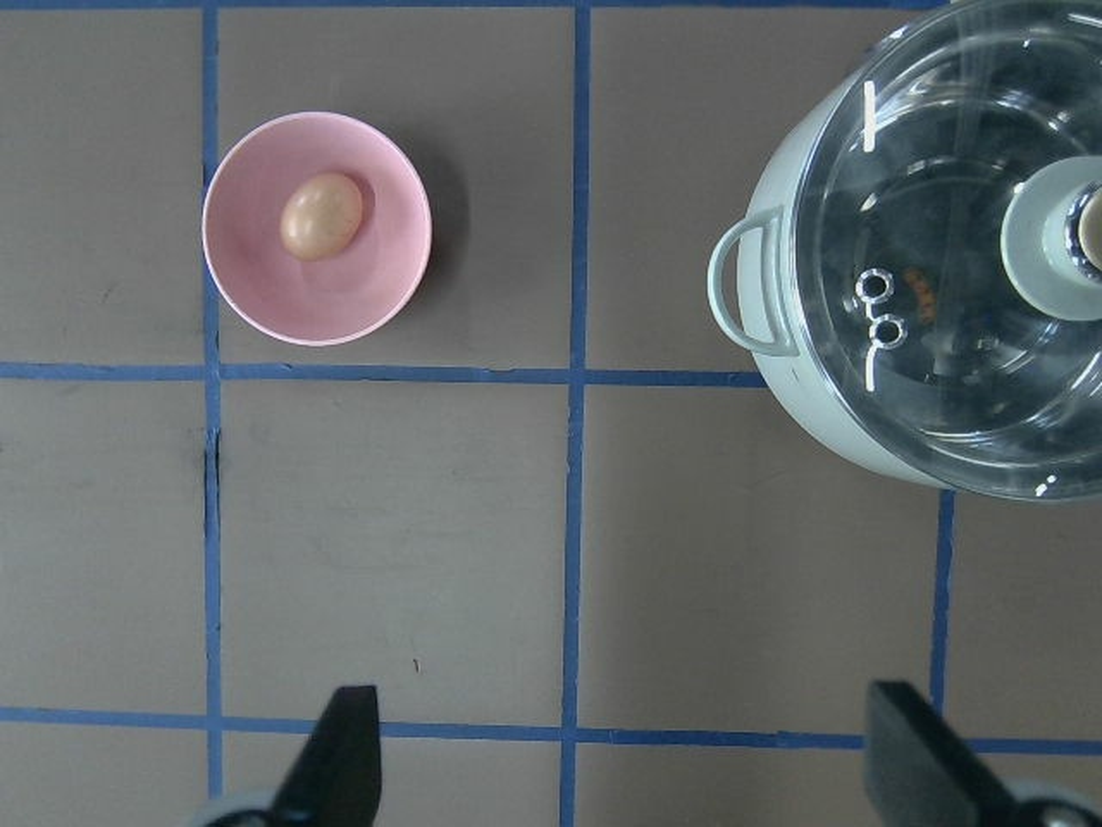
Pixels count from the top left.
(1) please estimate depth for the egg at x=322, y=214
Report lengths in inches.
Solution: Approx. 19.5 in
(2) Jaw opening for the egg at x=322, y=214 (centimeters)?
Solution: Approx. 6.0 cm
